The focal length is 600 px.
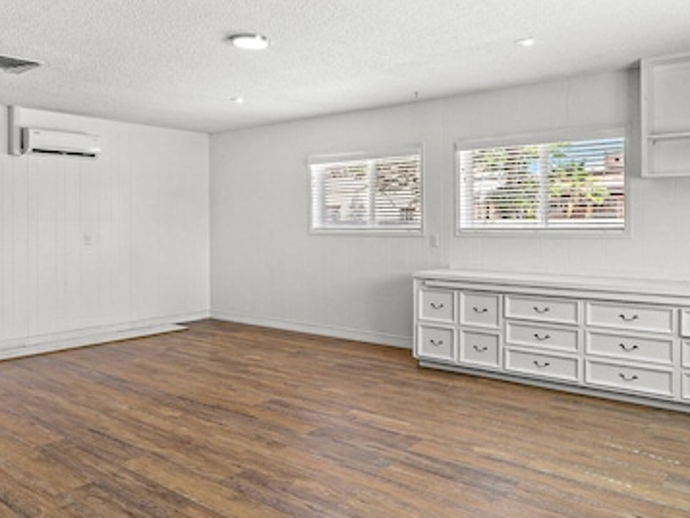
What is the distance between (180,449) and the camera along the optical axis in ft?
11.6

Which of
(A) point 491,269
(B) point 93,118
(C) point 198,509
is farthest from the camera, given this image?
(B) point 93,118

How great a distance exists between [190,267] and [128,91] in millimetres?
3098

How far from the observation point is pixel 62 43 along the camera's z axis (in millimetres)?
4090

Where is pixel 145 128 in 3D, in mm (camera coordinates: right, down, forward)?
(-2530, -1666, 7563)

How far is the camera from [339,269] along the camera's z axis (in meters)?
6.88

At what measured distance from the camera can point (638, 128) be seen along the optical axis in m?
4.79

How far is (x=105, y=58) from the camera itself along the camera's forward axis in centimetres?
448

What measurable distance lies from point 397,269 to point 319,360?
1.33 meters

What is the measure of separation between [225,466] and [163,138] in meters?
5.50

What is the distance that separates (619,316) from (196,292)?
5638 mm

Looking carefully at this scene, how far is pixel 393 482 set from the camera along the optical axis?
309 cm

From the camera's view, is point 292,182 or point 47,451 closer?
point 47,451

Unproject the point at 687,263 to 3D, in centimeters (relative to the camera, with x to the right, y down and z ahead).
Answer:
(264, 3, 462)

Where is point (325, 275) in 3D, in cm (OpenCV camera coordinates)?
(-22, 18, 701)

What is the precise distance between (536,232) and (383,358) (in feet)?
6.11

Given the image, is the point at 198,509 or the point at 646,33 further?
the point at 646,33

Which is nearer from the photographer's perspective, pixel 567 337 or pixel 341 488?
pixel 341 488

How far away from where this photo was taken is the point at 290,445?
3.60 meters

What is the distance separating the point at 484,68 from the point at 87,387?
4.10 m

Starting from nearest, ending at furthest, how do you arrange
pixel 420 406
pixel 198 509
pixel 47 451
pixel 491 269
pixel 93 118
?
1. pixel 198 509
2. pixel 47 451
3. pixel 420 406
4. pixel 491 269
5. pixel 93 118

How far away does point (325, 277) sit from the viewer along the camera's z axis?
7.01m

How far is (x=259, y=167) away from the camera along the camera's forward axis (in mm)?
7709
